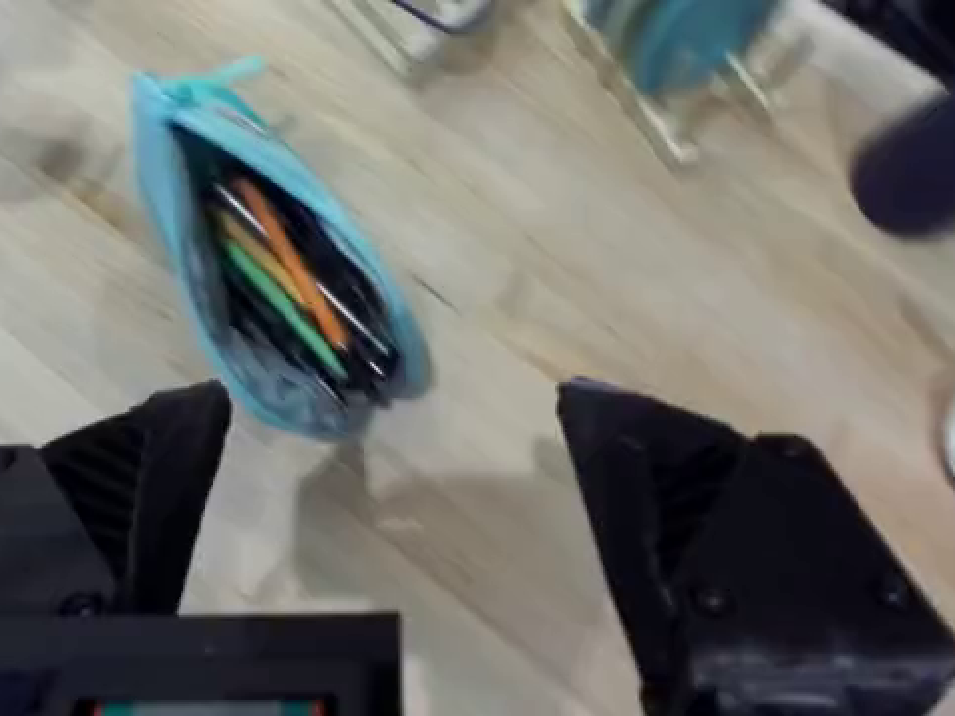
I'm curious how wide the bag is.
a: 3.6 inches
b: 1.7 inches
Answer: a: 3.6 inches
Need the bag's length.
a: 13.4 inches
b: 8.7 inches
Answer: b: 8.7 inches
